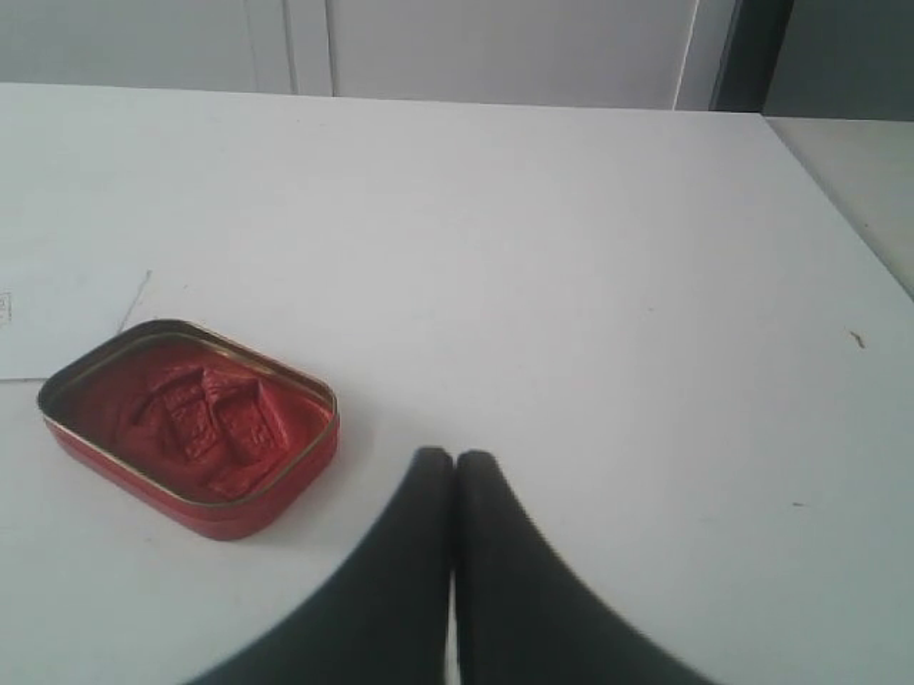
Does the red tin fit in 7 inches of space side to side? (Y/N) Y.
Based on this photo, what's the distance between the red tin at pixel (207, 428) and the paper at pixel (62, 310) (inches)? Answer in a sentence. That's roughly 6.3 inches.
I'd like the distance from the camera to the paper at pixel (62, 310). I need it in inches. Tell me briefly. Looks like 16.7 inches.
